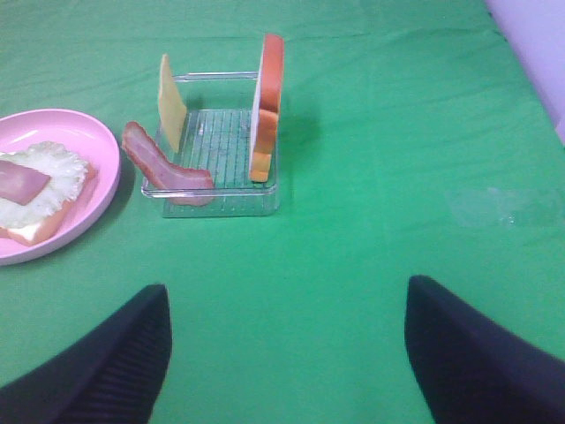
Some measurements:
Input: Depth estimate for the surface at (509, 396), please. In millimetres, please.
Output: 72
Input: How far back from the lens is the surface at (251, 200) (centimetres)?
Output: 45.8
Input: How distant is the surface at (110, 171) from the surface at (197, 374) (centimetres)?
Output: 24.3
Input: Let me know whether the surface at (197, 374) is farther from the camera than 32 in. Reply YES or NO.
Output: NO.
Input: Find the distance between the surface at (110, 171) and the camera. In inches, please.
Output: 19.2
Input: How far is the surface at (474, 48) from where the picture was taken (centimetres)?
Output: 63.6
